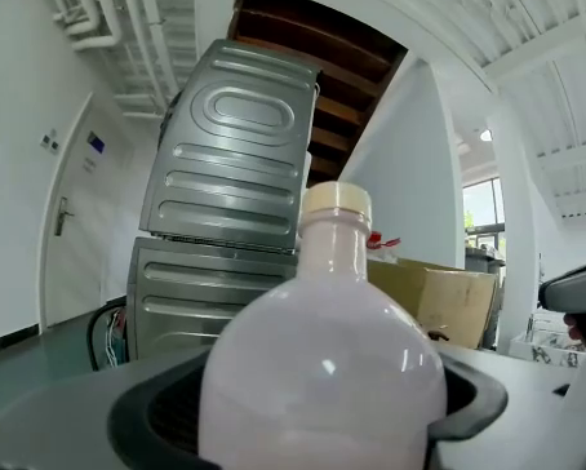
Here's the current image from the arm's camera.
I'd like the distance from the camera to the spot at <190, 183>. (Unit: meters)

The camera is 0.541 m from the spot at <190, 183>.

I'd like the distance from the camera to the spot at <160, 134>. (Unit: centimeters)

It's 57.5 cm away.

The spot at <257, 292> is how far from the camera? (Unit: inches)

Around 22.1 in.

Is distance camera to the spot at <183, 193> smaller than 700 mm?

yes

